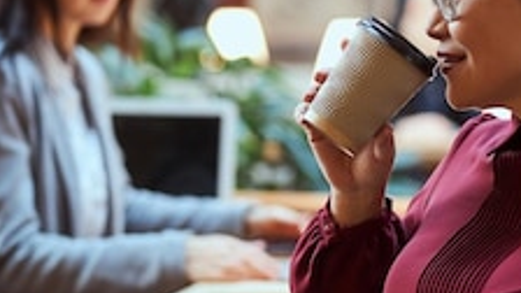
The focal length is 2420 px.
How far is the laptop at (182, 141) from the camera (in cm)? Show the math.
Edge pixels: (116, 136), (237, 136)
Actual span: about 22.0 cm
Apparent span = 237 - 116 = 121 px
Distance from the camera = focal length * actual span / apparent span = 2420 * 22.0 / 121 = 440.0 cm
